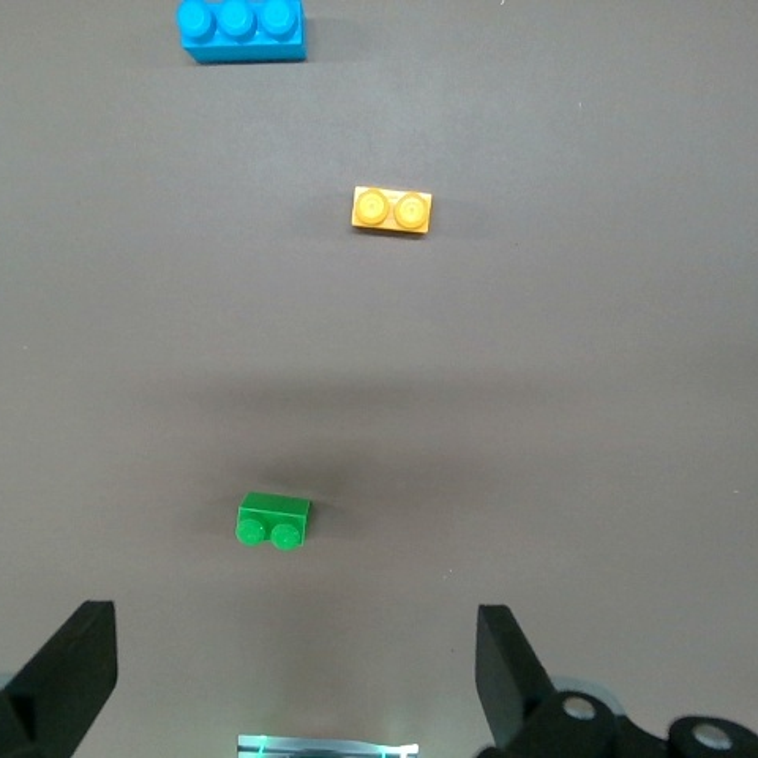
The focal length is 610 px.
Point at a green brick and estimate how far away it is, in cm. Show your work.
Location: (267, 517)
Opposite edges: (239, 516), (305, 526)
Size in pixels = sqrt((305 - 239)**2 + (526 - 516)**2) = 67 px
Actual size ~ 6.2 cm
Depth = focal length * actual size / size in pixels = 610 * 6.2 / 67 = 56.4 cm
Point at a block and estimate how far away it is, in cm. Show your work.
Location: (232, 30)
Opposite edges: (180, 31), (305, 31)
Size in pixels = 305 - 180 = 125 px
Actual size ~ 9.4 cm
Depth = focal length * actual size / size in pixels = 610 * 9.4 / 125 = 45.9 cm
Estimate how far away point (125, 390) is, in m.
0.58
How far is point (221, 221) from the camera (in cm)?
54.1
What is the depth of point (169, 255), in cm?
55.0
